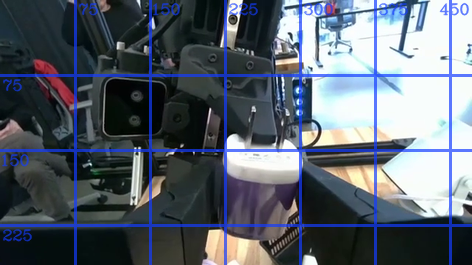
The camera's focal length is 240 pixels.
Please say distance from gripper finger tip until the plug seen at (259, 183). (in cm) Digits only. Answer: 2.1
